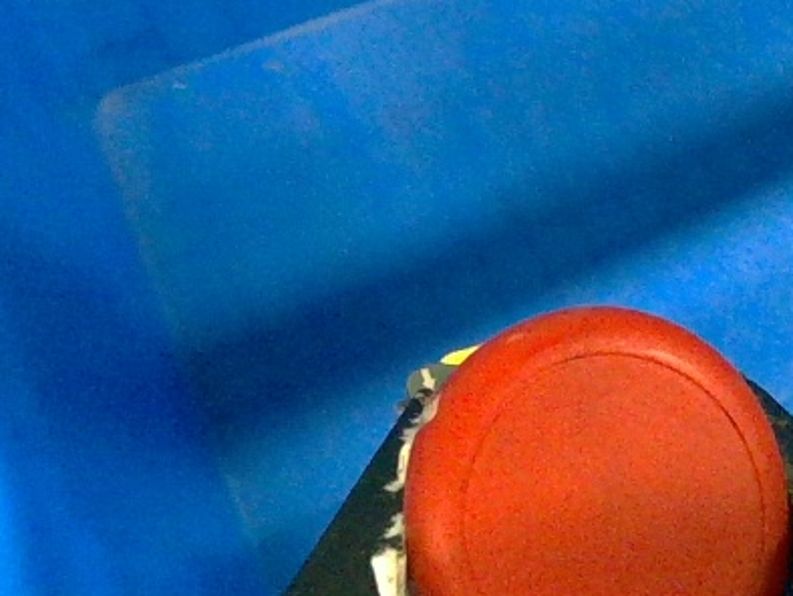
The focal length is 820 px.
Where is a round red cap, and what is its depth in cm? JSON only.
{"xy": [600, 514], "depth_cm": 7.4}
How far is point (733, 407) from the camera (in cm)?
7.9
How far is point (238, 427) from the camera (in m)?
0.27
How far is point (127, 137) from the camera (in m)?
0.31
